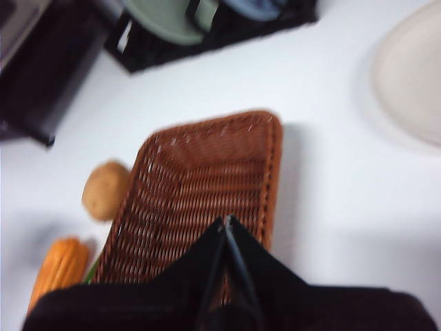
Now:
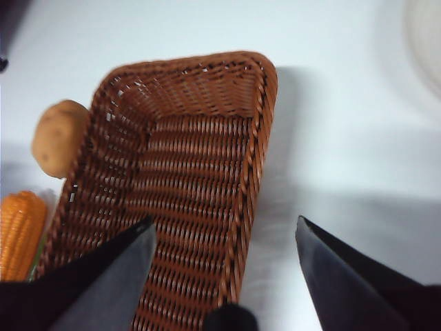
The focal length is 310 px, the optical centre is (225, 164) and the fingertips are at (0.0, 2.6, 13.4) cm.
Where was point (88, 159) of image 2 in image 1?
[134, 200]
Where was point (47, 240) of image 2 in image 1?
[98, 265]
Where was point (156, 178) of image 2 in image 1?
[188, 215]
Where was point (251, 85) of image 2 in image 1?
[263, 132]
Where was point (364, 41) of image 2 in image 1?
[344, 99]
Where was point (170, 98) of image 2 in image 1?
[198, 150]
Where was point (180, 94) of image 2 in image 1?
[206, 146]
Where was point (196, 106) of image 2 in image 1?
[219, 154]
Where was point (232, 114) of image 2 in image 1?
[249, 157]
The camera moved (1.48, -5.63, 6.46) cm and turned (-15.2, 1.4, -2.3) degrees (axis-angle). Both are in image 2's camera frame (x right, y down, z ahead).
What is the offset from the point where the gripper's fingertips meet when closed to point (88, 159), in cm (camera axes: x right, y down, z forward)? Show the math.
Same point in image 1: (134, 200)
Lens distortion: small
Corrected for the turn = (134, 200) rotated by (15.2, -1.4, 2.3) degrees = (125, 113)
Parallax in y = 113 - 159 = -46 px
Pixels from centre = 113 - 164 = -51 px
Depth = (focal length * move down - pixels from centre * move ahead) / parallax = (310 * (-5.63) - (-51) * 6.46) / (-46) = (-1745.3 - (-329.46)) / (-46) = -1415.84 / (-46) = 30.8 cm
Right of the camera = (x - centre x) * depth / focal length = (88 - 225) * 30.8 / 310 = -13.6 cm
Down from the camera = (y - centre y) * depth / focal length = (159 - 164) * 30.8 / 310 = -0.5 cm
Offset = (right, down, depth) - fingertips = (-13.6, -0.5, 30.8) - (0.0, 2.6, 13.4) = (-13.6, -3.1, 17.4) cm
Would closing now pinch that exact spot? no
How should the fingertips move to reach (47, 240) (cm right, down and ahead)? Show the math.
Same point in image 1: (98, 265)
Lens distortion: small
Corrected for the turn = (98, 265) rotated by (15.2, -1.4, 2.3) degrees = (93, 175)
Parallax in y = 175 - 240 = -65 px
Pixels from centre = 175 - 164 = 11 px
Depth = (focal length * move down - pixels from centre * move ahead) / parallax = (310 * (-5.63) - 11 * 6.46) / (-65) = (-1745.3 - 71.06) / (-65) = -1816.36 / (-65) = 27.9 cm
Right of the camera = (x - centre x) * depth / focal length = (47 - 225) * 27.9 / 310 = -16.0 cm
Down from the camera = (y - centre y) * depth / focal length = (240 - 164) * 27.9 / 310 = 6.8 cm
Offset = (right, down, depth) - fingertips = (-16.0, 6.8, 27.9) - (0.0, 2.6, 13.4) = (-16.0, 4.2, 14.5) cm
Would closing now pinch that exact spot? no
